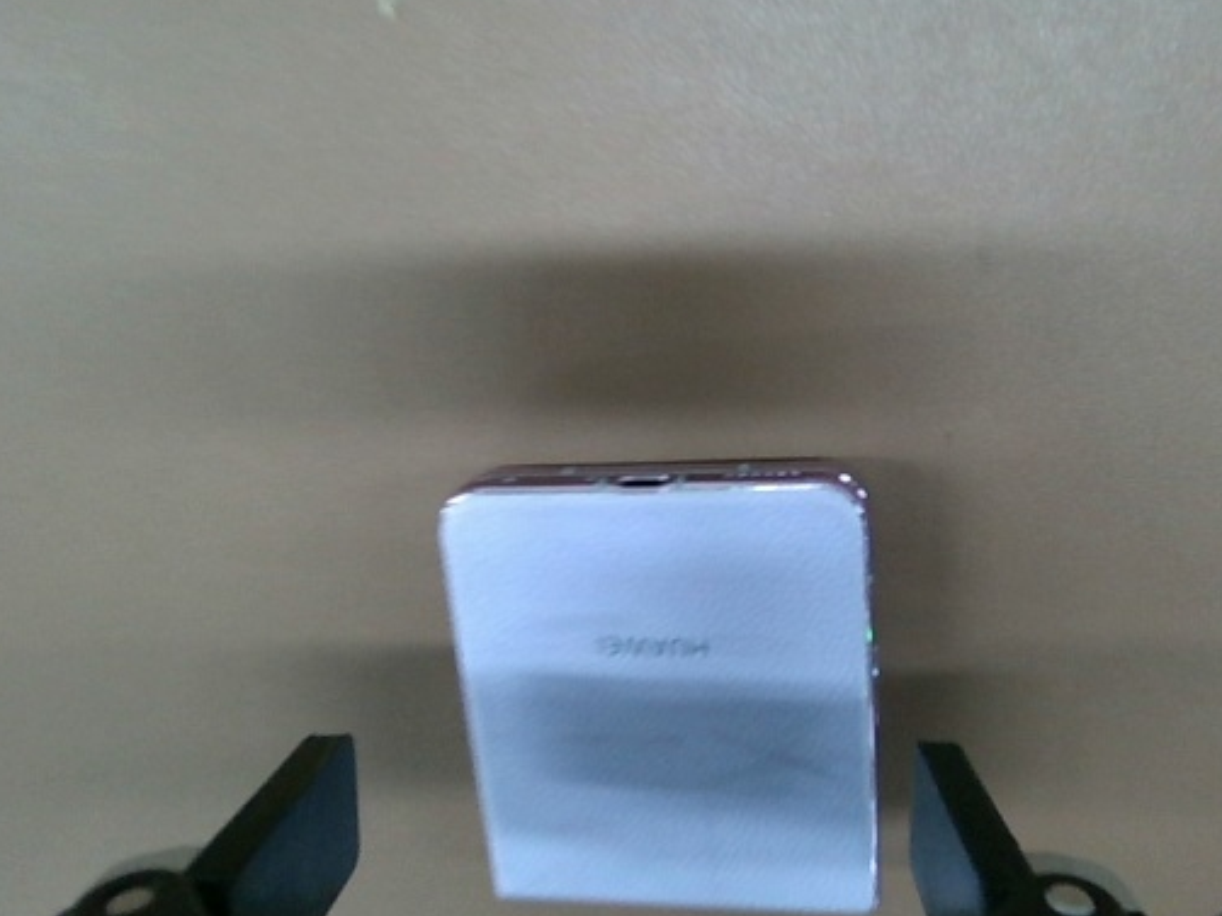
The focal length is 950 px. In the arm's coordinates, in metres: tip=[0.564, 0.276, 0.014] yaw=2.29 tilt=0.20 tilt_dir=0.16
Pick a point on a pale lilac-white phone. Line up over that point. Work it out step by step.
Pale lilac-white phone: at (659, 688)
Where the gripper would land: (642, 738)
Gap right in the image ~ 0.003 m
Gap up in the image ~ 0.011 m
Image right, in the arm's axes = (cos(yaw), sin(yaw)) = (cos(2.29), sin(2.29)) = (-0.659, 0.752)
Image up, in the arm's axes = (-sin(yaw), cos(yaw)) = (-0.752, -0.659)
Move = gap right * image right + gap up * image up = 0.003 * (-0.659, 0.752) + 0.011 * (-0.752, -0.659) = (-0.010, -0.005) m
Goal = tip + move = (0.564, 0.276) + (-0.010, -0.005) = (0.554, 0.271) m
Length of the move = sqrt((-0.010)**2 + (-0.005)**2) = 0.011 m
Lined up already (within 0.02 m)? 0.011 < 0.02, so yes
